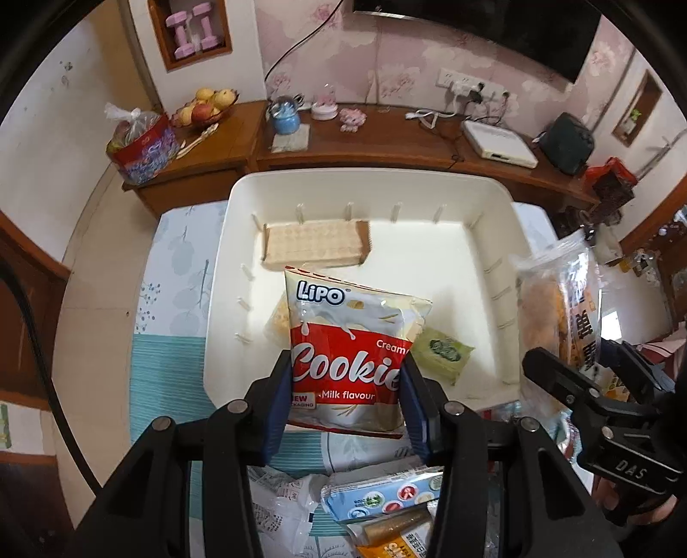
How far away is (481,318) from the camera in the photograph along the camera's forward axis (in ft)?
0.95

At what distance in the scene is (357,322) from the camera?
0.339 feet

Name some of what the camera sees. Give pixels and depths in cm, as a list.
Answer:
- green packet [442, 351]: 25.4 cm
- fruit bowl [206, 107]: 62.5 cm
- white bin [369, 178]: 26.9 cm
- wooden sideboard [386, 142]: 84.6 cm
- wafer pack [315, 244]: 30.4 cm

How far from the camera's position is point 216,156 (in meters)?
0.65

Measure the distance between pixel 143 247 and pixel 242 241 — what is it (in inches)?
48.63

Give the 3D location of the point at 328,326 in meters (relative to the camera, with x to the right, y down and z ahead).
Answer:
(-0.005, 0.014, 0.103)

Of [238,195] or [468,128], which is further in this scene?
[468,128]

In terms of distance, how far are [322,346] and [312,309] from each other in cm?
1.5

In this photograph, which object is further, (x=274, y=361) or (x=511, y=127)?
(x=511, y=127)

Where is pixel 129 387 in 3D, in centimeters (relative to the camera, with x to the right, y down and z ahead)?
(-27.5, 12.4, 24.4)

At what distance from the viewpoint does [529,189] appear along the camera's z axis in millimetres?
912

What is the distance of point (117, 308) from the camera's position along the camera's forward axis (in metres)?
0.95

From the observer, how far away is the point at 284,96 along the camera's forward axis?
0.75 m

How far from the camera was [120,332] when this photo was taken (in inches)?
35.55

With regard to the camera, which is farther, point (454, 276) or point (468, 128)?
point (468, 128)

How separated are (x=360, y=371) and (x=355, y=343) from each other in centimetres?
1.2

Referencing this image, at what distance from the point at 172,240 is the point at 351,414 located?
1.177ft

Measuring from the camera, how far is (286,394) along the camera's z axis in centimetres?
9.4
